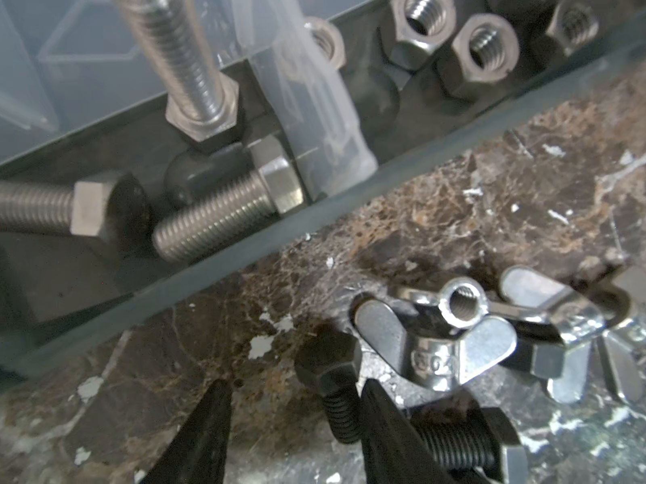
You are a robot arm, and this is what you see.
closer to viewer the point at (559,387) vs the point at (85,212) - The point at (85,212)
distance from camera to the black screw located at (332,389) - 9 cm
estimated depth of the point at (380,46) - 11 cm
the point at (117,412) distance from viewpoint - 9 cm
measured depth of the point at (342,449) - 11 cm
